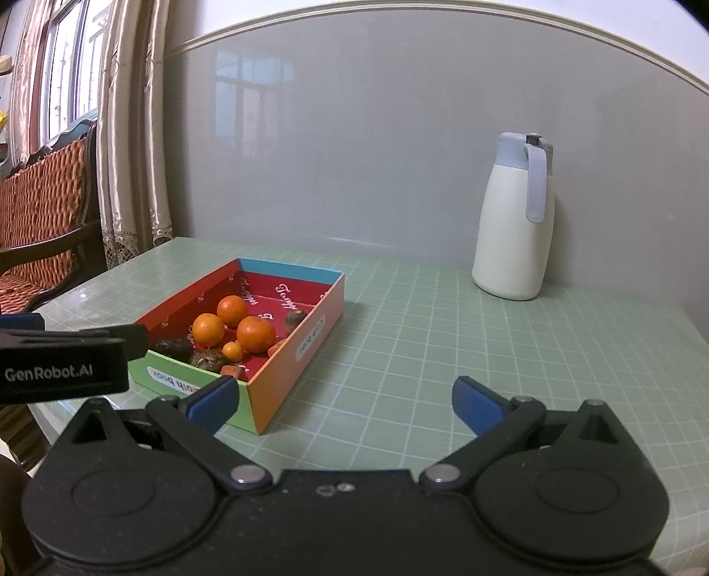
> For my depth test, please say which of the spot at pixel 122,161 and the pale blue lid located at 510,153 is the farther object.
The spot at pixel 122,161
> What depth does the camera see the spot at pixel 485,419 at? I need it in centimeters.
10.4 cm
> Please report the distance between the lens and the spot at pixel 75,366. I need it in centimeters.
9.4 cm
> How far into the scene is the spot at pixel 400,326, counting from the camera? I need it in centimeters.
42.5 cm
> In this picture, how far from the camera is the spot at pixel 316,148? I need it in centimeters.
63.2 cm
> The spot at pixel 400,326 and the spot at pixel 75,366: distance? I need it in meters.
0.373 m
